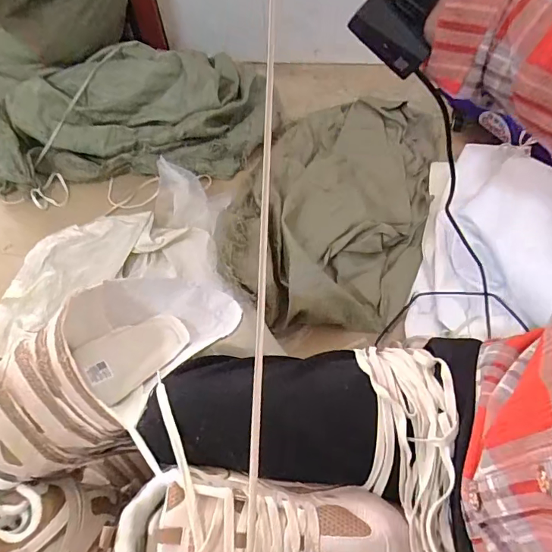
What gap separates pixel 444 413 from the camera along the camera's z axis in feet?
1.27

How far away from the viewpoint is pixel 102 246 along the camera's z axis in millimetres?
913

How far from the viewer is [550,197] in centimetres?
82.9

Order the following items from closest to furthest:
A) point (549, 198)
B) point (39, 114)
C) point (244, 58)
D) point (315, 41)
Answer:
point (549, 198)
point (39, 114)
point (315, 41)
point (244, 58)

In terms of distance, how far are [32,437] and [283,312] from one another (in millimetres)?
522

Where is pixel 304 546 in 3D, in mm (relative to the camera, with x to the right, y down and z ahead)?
(23, 220, 360)

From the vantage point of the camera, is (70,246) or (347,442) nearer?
(347,442)

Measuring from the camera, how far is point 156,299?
21.92 inches

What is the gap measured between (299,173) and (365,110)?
248 mm

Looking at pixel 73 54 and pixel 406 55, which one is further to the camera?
pixel 73 54

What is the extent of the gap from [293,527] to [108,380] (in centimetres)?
25.9

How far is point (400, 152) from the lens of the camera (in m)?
1.09

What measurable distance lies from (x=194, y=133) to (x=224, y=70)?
267mm

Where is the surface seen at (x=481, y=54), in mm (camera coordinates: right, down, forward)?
(170, -182, 365)

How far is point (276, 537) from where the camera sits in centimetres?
35.9

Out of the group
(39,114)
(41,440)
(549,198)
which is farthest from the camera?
(39,114)

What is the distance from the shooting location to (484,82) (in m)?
0.38

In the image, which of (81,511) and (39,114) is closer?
(81,511)

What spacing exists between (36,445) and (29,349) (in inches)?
3.70

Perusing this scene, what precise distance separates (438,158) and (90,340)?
3.013 ft

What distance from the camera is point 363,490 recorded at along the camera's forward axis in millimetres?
400

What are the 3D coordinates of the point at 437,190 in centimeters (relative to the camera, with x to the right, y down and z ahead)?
(36.0, -19.0, 98.3)

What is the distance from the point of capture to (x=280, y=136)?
1174 mm
